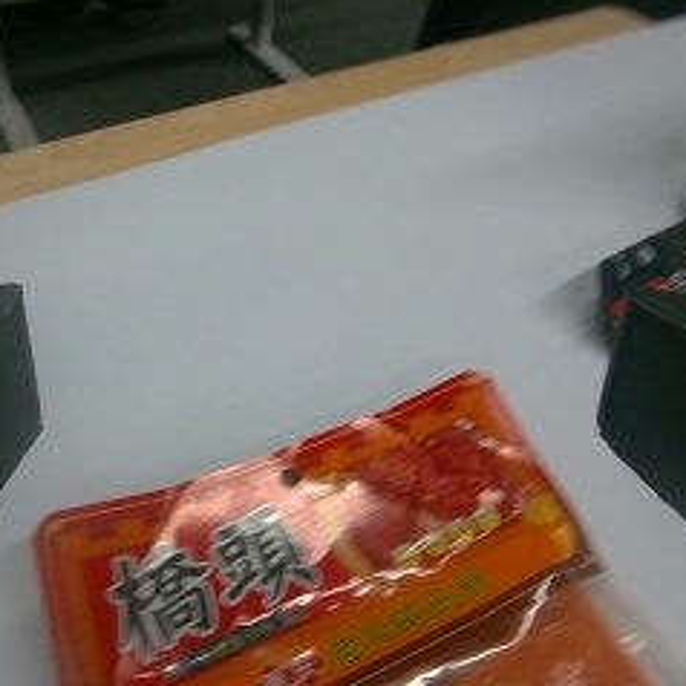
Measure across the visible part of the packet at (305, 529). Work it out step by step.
Physical span ≈ 18.6 cm
Endpoints: (38, 531), (577, 527)
Span in the image = sqrt((577 - 38)^2 + (531 - 527)^2) = 539 px
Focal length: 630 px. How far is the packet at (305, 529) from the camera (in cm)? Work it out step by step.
Distance = focal length * physical span / span in the image = 630 * 18.6 / 539 = 21.7 cm
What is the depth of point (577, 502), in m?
0.244
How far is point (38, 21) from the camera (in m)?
1.914
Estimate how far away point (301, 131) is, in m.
0.407
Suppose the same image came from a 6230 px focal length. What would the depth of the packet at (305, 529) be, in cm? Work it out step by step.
Distance = focal length * physical span / span in the image = 6230 * 18.6 / 539 = 215.0 cm
